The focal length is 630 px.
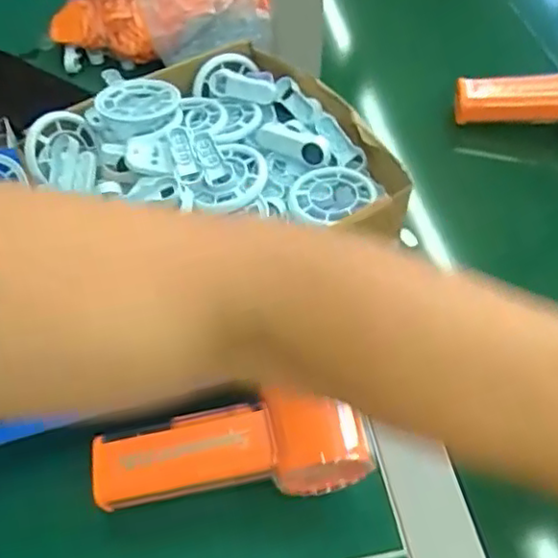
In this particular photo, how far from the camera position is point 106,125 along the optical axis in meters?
0.433

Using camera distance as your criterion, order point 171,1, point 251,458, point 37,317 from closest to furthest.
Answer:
1. point 37,317
2. point 251,458
3. point 171,1

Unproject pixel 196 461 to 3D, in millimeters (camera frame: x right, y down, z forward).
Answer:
(-46, 101, 345)

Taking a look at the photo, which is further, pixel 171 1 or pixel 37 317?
pixel 171 1

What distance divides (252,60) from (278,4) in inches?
10.78

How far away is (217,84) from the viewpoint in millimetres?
457

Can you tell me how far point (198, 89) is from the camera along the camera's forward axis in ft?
1.488

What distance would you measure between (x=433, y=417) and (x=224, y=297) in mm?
93

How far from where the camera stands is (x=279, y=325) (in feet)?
0.647

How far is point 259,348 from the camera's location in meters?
0.200

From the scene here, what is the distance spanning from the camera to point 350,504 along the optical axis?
0.359 meters

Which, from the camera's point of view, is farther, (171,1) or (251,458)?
(171,1)

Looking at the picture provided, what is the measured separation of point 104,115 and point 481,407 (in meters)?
0.327

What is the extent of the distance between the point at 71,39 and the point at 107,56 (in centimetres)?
3.9

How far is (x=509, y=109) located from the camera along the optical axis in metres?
0.519

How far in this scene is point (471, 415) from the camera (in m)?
0.216

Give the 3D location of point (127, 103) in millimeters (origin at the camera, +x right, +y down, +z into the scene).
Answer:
(-108, -125, 441)

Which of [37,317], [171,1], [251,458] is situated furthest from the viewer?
[171,1]

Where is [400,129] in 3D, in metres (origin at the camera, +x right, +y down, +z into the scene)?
(0.193, -0.240, 1.004)

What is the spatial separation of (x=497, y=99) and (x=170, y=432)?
37.7 centimetres

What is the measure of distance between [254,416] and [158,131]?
20.2 centimetres

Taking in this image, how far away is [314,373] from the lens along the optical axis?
21.4cm
